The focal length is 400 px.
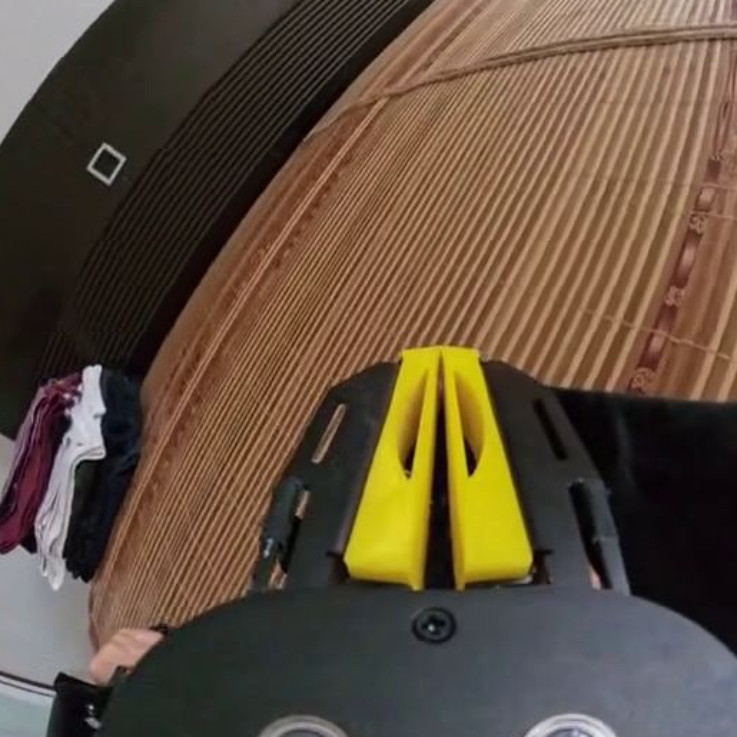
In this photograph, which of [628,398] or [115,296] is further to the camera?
[115,296]

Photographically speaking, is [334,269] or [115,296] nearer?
[334,269]

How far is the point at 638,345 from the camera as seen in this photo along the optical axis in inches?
10.14

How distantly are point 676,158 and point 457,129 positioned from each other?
36.3 centimetres

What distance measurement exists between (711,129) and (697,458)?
31.6cm

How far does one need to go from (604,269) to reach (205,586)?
669mm

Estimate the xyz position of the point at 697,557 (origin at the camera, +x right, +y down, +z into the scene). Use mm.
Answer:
(191, 125, 179)

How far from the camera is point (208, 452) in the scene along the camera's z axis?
68.7cm

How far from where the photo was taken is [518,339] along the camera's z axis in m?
0.34

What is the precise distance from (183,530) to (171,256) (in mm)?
1068

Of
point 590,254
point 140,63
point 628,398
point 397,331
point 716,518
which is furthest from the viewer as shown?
point 140,63

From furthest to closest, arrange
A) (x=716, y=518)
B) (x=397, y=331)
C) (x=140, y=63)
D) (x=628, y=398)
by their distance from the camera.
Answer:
(x=140, y=63) > (x=397, y=331) > (x=628, y=398) > (x=716, y=518)

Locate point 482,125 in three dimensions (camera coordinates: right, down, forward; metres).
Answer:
(0.161, -0.355, 0.502)

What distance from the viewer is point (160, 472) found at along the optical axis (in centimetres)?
81.9

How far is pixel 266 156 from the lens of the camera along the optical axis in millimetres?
1370

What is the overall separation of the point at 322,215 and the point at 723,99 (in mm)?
668

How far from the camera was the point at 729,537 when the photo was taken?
16.7 cm

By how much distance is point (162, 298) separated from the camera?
1419 millimetres

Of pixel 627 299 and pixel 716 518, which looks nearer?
pixel 716 518

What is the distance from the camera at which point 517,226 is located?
38.8 centimetres

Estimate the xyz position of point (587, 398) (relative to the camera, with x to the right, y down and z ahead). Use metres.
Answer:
(0.159, 0.026, 0.268)

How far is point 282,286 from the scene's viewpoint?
725mm

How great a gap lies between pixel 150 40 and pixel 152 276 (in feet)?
2.87
